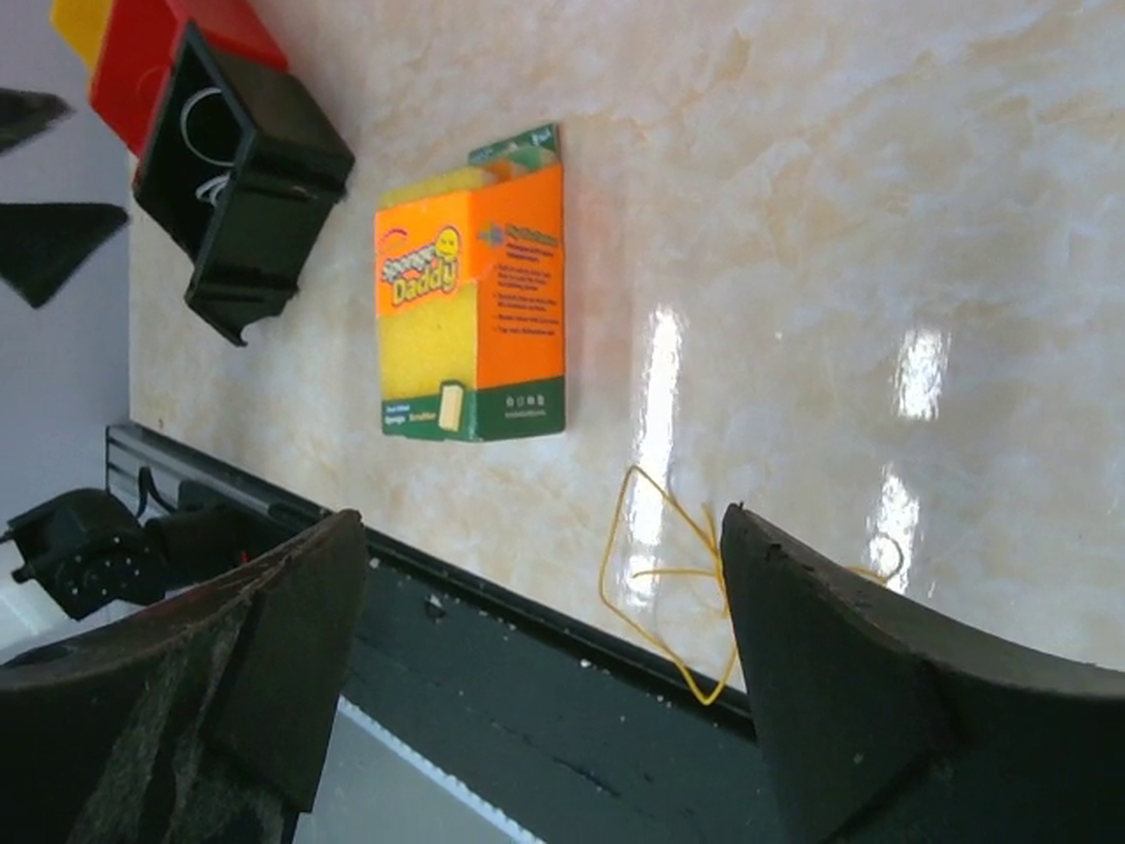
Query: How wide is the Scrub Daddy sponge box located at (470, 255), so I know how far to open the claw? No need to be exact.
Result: 10 centimetres.
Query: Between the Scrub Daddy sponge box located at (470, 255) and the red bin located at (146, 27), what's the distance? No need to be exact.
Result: 42 centimetres.
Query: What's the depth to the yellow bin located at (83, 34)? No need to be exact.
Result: 61 centimetres.
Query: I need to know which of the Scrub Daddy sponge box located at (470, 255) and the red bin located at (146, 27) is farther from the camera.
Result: The red bin.
